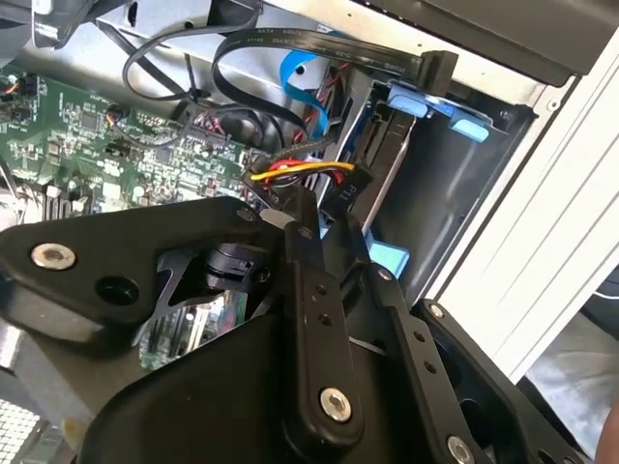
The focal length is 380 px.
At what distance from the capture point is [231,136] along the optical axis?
30.8 centimetres

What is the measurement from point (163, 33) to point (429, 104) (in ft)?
0.462

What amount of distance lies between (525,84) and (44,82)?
0.316 meters

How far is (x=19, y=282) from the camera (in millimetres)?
61

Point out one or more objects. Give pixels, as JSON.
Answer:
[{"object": "red-and-yellow cable", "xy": [304, 168]}]

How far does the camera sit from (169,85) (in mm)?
282

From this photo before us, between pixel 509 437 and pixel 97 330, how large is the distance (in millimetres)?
85

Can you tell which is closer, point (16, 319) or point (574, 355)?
point (16, 319)

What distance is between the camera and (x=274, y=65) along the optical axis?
0.678ft

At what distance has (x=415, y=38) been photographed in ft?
0.458

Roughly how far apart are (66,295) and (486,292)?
17.04 inches

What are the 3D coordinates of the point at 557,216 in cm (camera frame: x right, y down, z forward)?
(24.8, -1.5, 37.9)

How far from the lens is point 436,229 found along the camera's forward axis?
21.3cm

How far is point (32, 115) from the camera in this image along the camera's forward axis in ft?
0.960

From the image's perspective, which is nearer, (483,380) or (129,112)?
(483,380)

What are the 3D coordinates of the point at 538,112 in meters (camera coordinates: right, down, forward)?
(0.094, -0.049, 0.155)

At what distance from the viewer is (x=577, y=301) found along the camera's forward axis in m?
0.434

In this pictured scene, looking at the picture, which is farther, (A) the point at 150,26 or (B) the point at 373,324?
(A) the point at 150,26
